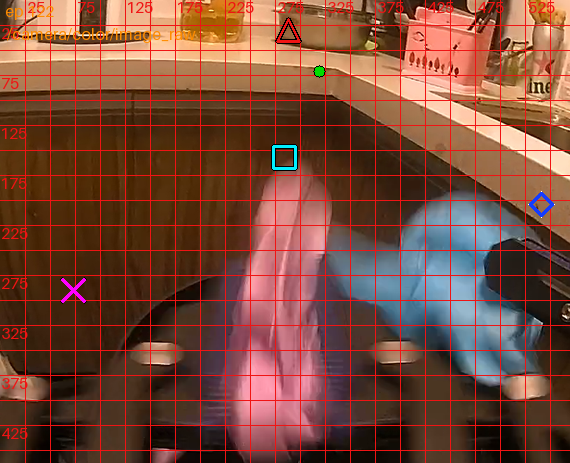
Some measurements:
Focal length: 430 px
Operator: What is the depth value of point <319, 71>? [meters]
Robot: 0.691
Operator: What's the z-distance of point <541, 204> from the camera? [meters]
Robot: 0.327
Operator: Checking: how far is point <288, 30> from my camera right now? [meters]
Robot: 1.024
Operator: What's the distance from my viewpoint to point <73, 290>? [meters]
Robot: 0.771
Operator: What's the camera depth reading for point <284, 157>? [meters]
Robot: 0.774
